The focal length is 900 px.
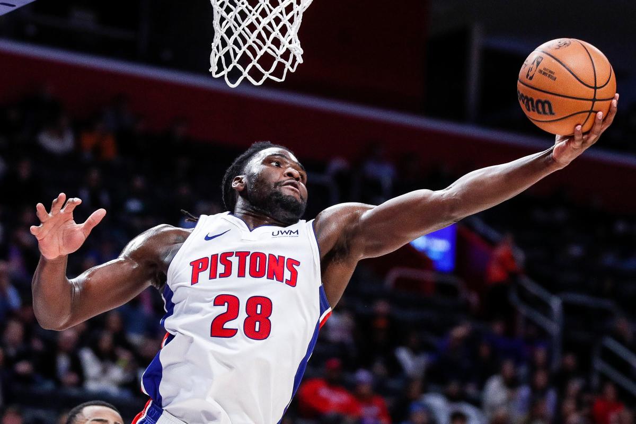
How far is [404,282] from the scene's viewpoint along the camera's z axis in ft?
52.2

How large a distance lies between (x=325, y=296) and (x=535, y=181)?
1.05 m

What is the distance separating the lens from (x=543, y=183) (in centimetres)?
1956

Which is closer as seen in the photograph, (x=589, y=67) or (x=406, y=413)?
(x=589, y=67)

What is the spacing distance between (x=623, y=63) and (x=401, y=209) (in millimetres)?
18628

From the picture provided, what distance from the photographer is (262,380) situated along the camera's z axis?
12.1 feet

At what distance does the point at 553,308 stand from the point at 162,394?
11.1 metres

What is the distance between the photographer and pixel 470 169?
18047mm

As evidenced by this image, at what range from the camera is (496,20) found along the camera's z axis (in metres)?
19.4

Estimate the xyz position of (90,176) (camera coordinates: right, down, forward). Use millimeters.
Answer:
(-2939, -456, 11641)

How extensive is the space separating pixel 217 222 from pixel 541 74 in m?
1.60

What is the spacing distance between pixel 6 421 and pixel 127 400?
1227 millimetres

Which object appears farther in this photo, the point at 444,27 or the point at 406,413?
the point at 444,27

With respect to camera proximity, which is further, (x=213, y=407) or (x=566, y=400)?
(x=566, y=400)

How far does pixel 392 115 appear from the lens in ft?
59.1

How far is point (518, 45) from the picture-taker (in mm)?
20781

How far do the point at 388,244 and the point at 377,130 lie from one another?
1408cm

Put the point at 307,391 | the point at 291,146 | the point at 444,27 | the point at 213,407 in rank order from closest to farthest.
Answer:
1. the point at 213,407
2. the point at 307,391
3. the point at 291,146
4. the point at 444,27

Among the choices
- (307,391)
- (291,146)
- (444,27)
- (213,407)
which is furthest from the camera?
(444,27)

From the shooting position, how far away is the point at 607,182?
66.1 feet

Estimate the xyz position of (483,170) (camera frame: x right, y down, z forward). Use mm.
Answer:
(717, -181, 3906)

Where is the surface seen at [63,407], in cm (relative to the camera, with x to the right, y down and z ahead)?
(-233, 179, 824)

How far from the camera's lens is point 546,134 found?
19594 millimetres
